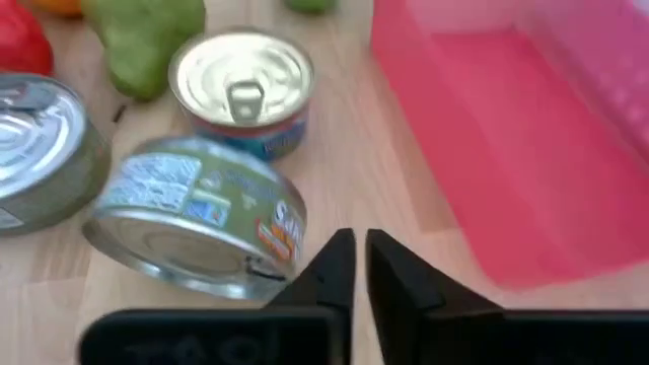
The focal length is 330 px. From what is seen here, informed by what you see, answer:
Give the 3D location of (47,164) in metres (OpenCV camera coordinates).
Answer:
(-0.138, -0.010, 0.160)

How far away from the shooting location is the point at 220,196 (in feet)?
0.369

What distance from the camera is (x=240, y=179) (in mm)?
118

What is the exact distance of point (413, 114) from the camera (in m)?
0.238

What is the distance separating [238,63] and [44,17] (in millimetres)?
200

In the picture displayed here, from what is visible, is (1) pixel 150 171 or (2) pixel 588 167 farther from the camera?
(2) pixel 588 167

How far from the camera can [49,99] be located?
18.3 cm

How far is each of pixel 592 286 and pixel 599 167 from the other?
98mm

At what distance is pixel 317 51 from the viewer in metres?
0.282

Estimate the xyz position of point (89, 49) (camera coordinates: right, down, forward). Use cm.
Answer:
(-18.7, -10.7, 25.5)

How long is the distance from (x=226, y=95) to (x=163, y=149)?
80mm

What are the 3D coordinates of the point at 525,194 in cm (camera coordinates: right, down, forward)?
(13.5, 0.6, 22.2)

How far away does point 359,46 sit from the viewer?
0.290 m

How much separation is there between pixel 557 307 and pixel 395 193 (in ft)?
0.364

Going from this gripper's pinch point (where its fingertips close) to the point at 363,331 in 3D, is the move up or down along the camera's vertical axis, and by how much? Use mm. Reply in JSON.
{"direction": "down", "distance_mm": 57}

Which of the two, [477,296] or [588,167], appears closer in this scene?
[477,296]

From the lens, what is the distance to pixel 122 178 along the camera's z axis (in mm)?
117

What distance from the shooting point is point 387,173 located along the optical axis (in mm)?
221

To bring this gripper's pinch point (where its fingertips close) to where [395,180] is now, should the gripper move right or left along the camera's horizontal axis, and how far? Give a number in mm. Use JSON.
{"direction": "right", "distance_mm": 35}

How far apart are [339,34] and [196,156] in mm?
227

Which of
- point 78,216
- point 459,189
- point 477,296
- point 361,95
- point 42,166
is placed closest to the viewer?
point 477,296

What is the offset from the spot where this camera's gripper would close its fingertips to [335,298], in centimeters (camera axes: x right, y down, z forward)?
(-0.9, 0.3, -4.8)

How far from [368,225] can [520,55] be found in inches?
9.47

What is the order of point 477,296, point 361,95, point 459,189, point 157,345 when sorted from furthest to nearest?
point 361,95
point 459,189
point 477,296
point 157,345

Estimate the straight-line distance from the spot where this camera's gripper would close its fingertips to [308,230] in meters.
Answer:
0.088

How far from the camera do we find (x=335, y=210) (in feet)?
0.665

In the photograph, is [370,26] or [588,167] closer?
[588,167]
